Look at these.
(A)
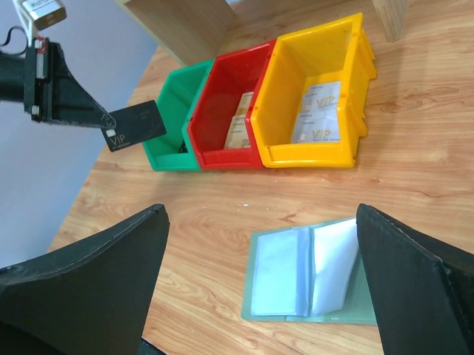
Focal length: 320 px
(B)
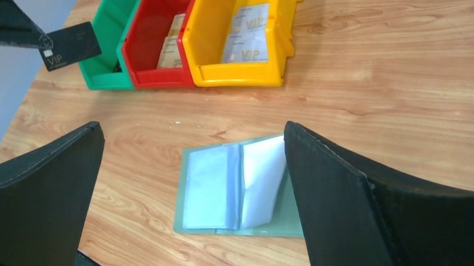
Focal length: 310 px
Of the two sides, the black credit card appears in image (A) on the left.
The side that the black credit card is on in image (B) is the left.
